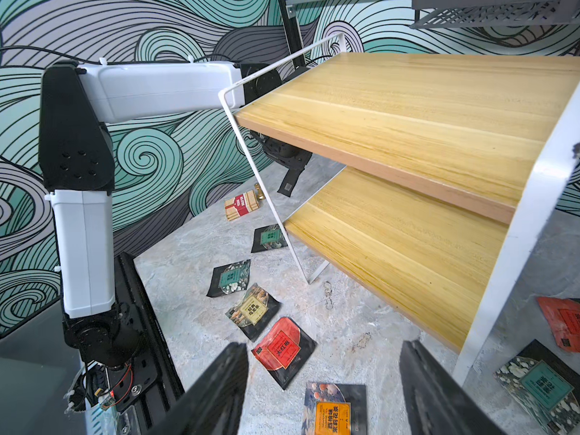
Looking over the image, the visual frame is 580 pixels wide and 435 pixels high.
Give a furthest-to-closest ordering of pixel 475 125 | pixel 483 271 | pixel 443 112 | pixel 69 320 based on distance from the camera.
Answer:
pixel 69 320
pixel 483 271
pixel 443 112
pixel 475 125

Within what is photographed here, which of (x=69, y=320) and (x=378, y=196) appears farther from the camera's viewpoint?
(x=69, y=320)

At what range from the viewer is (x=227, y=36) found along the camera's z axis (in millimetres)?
682

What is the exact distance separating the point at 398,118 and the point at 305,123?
8.1 centimetres

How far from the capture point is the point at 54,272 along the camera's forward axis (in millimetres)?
670

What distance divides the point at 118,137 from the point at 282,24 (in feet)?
1.79

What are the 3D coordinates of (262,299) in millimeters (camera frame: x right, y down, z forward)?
(-51, 154, 501)

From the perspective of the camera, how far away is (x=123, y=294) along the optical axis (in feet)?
2.03

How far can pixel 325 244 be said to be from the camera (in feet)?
1.11

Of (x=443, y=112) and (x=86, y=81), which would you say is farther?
(x=86, y=81)

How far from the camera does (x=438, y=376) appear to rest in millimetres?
72

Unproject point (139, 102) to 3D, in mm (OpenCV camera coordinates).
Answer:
(-186, -136, 331)

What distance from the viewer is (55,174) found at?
0.32 m

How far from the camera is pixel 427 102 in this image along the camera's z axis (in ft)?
0.60

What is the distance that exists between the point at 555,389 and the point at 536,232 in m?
0.35

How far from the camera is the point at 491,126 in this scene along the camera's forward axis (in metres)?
0.14

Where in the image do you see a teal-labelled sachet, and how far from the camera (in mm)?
(547, 385), 279 mm

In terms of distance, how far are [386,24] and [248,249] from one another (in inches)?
23.32
